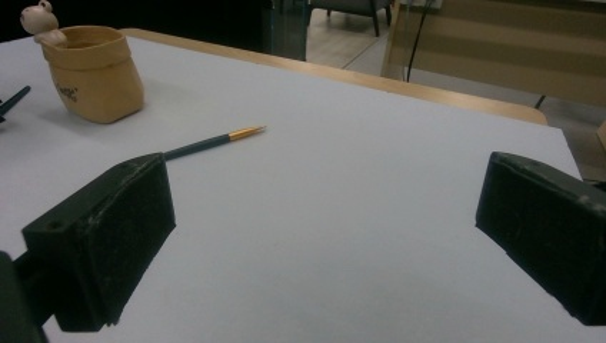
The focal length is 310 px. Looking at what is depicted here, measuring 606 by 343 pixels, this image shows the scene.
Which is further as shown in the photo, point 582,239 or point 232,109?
point 232,109

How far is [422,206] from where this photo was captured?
9.46 inches

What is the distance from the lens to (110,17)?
3.900 feet

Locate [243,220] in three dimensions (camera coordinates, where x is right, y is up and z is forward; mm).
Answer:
(-42, -36, 224)

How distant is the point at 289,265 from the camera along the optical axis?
196 millimetres

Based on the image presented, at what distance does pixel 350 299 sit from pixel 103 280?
0.146 meters

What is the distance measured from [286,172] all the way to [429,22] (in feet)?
4.598

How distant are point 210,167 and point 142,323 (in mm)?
136

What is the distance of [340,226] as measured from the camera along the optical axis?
0.730ft

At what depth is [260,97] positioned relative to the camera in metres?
0.383

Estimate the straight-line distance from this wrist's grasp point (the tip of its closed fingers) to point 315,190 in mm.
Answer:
140

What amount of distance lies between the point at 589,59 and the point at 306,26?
4.936 ft

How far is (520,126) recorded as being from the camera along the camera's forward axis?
0.344m

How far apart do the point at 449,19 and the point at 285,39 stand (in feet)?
3.120

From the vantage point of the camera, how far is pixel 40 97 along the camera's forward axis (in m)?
0.364

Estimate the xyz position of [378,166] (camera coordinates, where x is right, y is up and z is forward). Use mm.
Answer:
(68, 4, 280)

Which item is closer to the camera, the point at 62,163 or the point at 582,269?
the point at 582,269

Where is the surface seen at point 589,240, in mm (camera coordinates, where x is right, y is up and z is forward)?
(57, -14, 61)

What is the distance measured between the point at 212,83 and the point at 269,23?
1330mm

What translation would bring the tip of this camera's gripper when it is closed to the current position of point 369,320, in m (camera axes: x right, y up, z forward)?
(0.028, -0.075, 0.057)

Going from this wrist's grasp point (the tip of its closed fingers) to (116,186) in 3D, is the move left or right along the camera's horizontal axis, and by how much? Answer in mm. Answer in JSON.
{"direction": "left", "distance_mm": 49}

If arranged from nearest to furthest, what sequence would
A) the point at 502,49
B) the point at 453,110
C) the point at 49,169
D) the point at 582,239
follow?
the point at 582,239
the point at 49,169
the point at 453,110
the point at 502,49

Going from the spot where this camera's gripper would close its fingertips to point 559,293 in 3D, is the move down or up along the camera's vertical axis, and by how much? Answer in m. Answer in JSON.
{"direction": "down", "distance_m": 0.020}

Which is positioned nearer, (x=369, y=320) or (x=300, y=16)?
(x=369, y=320)

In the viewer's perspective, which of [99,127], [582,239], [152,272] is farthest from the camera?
[99,127]

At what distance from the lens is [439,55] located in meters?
1.421

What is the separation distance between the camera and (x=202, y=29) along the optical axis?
4.654 ft
